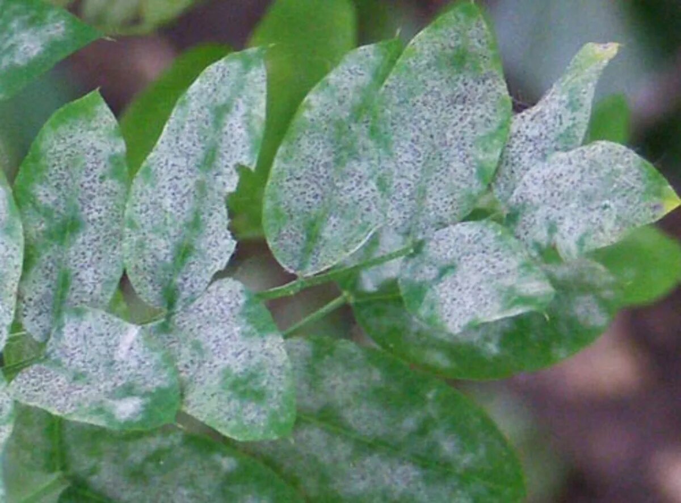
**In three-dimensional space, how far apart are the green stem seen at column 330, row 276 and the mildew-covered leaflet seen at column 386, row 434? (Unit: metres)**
About 0.027 m apart.

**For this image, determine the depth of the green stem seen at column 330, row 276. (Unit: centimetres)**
About 20.5 cm.

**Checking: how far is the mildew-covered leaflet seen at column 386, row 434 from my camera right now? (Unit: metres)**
Looks like 0.220 m.

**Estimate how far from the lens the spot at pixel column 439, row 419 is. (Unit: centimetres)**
I'd estimate 22.0 cm.

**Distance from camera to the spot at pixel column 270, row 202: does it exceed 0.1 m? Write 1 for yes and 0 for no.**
1

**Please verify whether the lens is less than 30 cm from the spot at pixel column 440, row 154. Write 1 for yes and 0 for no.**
1

